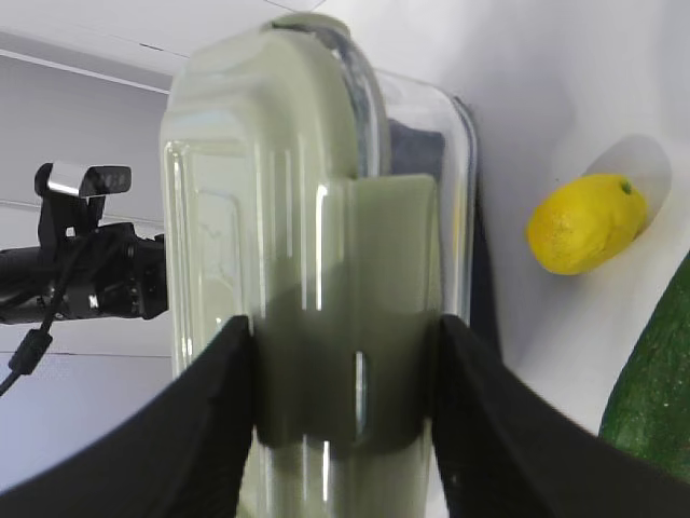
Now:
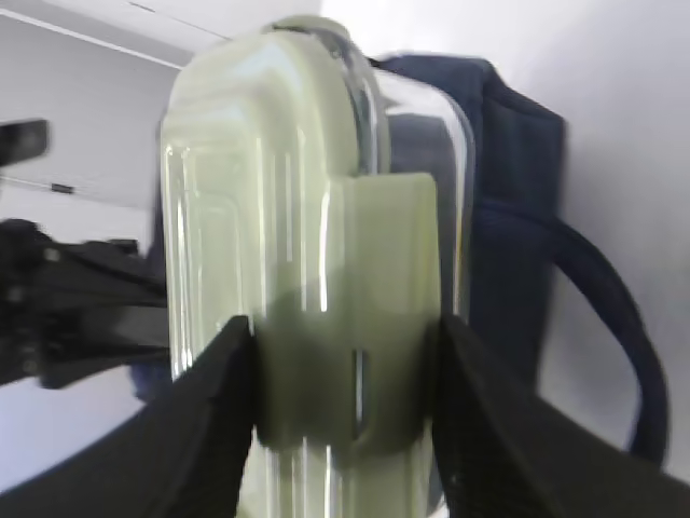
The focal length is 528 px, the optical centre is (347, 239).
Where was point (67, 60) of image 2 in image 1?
[94, 100]
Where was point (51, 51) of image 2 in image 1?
[79, 92]
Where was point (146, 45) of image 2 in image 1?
[162, 83]
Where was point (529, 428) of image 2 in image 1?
on the gripper
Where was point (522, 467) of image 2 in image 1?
on the gripper
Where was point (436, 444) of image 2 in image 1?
on the gripper
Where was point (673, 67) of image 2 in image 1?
[536, 84]
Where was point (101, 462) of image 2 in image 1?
on the gripper
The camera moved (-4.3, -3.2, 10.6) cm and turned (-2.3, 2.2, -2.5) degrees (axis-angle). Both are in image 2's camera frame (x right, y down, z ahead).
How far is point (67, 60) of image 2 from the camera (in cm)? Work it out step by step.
Match in image 1: (94, 100)
Lens distortion: small
Corrected for the turn = (94, 100) rotated by (2.3, -2.2, 2.5) degrees = (72, 62)
Shift in x = 72 - 67 = 5 px, too small to triangulate
Estimated depth ~ 115.1 cm
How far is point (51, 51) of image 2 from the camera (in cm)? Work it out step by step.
Match in image 1: (79, 92)
Lens distortion: small
Corrected for the turn = (79, 92) rotated by (2.3, -2.2, 2.5) degrees = (57, 53)
Shift in x = 57 - 51 = 6 px, too small to triangulate
Estimated depth ~ 113.7 cm
